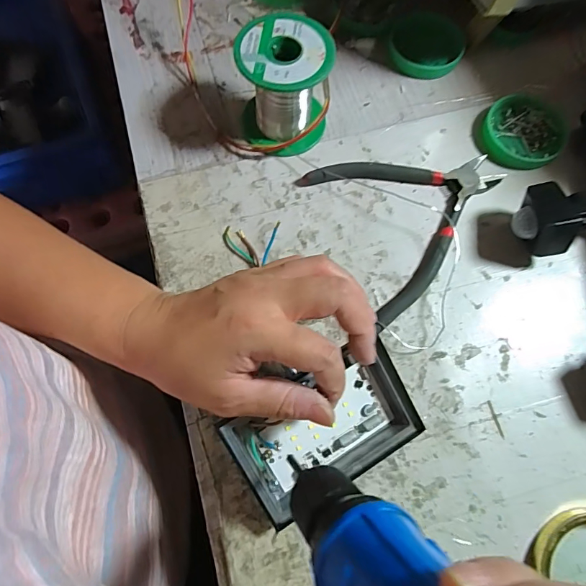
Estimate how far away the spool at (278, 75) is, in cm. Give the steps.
Edge pixels: (284, 11), (284, 156)
Actual span parallel to the image plane: about 11.0 cm
Apparent span = 156 - 11 = 145 px
Focal length: about 410 px
Depth = focal length * actual span / apparent span = 410 * 11.0 / 145 = 31.1 cm
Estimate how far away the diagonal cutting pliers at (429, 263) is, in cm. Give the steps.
Edge pixels: (295, 184), (505, 175)
Actual span parallel to the image plane: about 16.2 cm
Apparent span = sqrt((505 - 295)^2 + (184 - 175)^2) = 210 px
Depth = focal length * actual span / apparent span = 410 * 16.2 / 210 = 31.6 cm
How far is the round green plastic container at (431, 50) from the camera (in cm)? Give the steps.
Edge pixels: (387, 45), (466, 45)
Actual span parallel to the image plane: about 7.0 cm
Apparent span = 466 - 387 = 79 px
Depth = focal length * actual span / apparent span = 410 * 7.0 / 79 = 36.3 cm
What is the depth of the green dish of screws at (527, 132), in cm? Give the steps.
Edge pixels: (478, 132), (567, 132)
Actual span parallel to the image plane: about 7.4 cm
Apparent span = 567 - 478 = 89 px
Depth = focal length * actual span / apparent span = 410 * 7.4 / 89 = 34.1 cm
